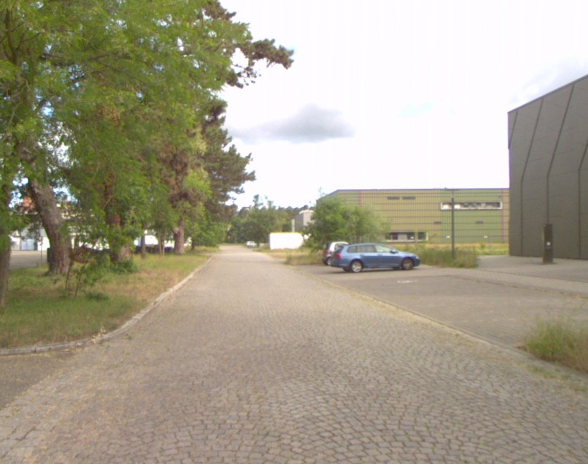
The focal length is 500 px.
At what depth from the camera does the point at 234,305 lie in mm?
12969

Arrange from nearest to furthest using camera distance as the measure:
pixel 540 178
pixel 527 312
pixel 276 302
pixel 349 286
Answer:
pixel 527 312
pixel 276 302
pixel 349 286
pixel 540 178

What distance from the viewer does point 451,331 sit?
10111mm

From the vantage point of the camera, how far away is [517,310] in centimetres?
1264

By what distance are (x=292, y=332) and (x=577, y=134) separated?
1056 inches

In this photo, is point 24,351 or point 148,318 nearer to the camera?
point 24,351

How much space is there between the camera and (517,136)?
35577 mm

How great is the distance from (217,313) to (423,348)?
5.30 metres

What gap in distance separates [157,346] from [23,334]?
2207 mm

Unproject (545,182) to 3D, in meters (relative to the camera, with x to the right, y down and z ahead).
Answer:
(14.94, -2.94, 32.61)

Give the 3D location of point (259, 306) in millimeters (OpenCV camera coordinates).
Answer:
(-969, 1915, 12752)

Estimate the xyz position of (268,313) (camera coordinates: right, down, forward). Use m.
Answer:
(-0.68, 1.90, 11.61)

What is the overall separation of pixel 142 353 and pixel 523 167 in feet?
108

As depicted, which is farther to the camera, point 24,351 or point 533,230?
point 533,230

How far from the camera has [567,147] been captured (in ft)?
100

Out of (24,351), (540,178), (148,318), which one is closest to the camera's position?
(24,351)

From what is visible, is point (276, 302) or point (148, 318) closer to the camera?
point (148, 318)

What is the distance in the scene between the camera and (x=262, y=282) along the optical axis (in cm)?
1997

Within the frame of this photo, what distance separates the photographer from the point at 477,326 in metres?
10.5

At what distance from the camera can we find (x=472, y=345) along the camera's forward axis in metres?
8.90

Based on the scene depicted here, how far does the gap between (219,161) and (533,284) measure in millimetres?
27917

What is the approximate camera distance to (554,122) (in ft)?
104

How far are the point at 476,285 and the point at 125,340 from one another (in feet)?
44.6
